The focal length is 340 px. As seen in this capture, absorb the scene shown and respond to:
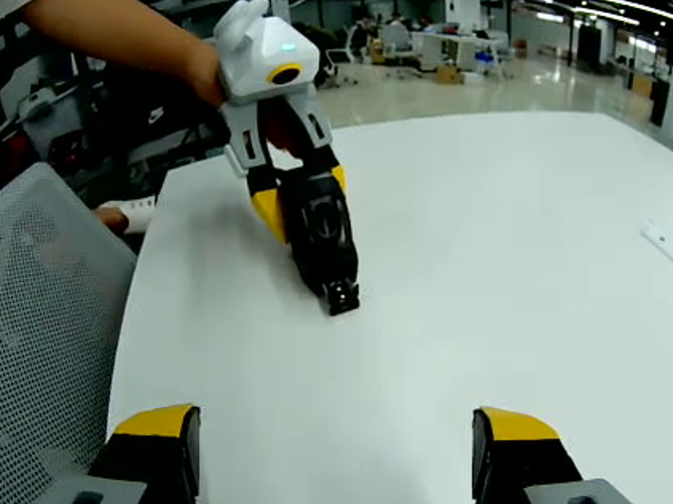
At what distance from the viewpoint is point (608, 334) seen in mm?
193

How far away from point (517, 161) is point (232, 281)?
419 mm

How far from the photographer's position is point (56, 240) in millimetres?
246

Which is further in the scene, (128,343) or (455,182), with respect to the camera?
(455,182)

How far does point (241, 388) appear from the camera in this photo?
0.208 metres

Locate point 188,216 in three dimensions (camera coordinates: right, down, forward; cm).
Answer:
(-19.0, -4.5, 40.5)

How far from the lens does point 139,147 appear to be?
1.006m

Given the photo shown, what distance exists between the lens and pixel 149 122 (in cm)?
94.4

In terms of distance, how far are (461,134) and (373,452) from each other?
0.523 meters

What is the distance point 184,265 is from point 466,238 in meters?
0.285

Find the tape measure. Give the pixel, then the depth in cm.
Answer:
(321, 228), 25.2 cm

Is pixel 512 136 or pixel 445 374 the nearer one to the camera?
pixel 445 374

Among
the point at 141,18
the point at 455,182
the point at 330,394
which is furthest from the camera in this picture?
the point at 455,182

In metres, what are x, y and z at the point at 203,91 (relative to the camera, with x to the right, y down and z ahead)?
(-0.125, -0.149, 0.274)

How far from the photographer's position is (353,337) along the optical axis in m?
0.237

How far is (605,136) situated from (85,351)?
2.990 ft

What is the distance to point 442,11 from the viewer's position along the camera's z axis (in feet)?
14.550

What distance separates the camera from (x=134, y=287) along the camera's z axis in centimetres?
30.3
